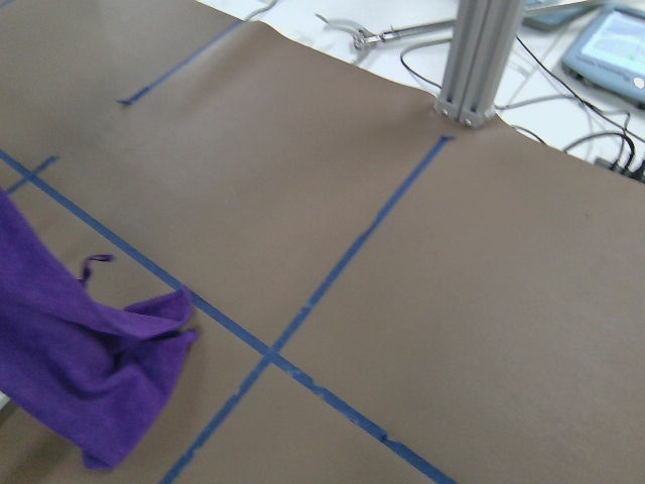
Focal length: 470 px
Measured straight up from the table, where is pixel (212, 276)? 0.0 centimeters.
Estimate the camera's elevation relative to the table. 42.5 centimeters.
